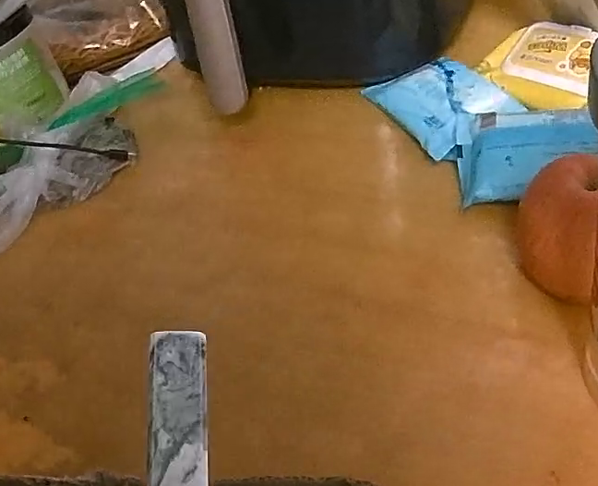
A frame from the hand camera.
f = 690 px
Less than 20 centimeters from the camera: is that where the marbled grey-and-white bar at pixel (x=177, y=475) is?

Yes.

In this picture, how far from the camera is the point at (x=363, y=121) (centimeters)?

52.4

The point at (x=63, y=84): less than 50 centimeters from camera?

No.

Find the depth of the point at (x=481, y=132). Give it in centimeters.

43.5

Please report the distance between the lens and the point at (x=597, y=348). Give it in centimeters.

29.7

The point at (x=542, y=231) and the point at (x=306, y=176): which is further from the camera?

point at (x=306, y=176)

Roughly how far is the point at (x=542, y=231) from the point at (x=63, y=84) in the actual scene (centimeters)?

48.6

